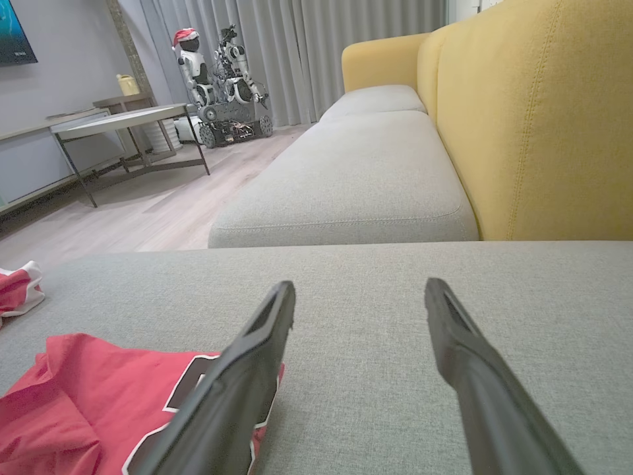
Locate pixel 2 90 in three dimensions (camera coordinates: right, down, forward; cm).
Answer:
(-205.9, -96.4, 234.0)

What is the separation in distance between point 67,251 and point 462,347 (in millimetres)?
1985

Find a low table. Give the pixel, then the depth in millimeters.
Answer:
(124, 122), 2049 millimeters

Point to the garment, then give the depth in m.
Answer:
[85, 402], 0.247 m

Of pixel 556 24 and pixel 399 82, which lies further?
pixel 399 82

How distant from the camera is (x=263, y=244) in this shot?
672mm

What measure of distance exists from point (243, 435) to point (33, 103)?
10.881ft

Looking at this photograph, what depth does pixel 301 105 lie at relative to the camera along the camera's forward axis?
3.79 metres

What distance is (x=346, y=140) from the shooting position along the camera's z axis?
1.06 meters

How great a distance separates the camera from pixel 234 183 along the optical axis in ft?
7.16

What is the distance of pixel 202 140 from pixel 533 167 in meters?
3.40

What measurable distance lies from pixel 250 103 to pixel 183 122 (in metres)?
0.72

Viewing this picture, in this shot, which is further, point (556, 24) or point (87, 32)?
point (87, 32)

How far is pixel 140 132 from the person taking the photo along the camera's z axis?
308.3 centimetres

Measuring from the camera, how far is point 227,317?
1.150 ft

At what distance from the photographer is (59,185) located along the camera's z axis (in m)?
2.34

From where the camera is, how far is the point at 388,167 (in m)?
0.78

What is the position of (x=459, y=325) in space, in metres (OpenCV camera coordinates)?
(0.038, 0.024, 0.082)

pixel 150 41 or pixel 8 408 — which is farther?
pixel 150 41
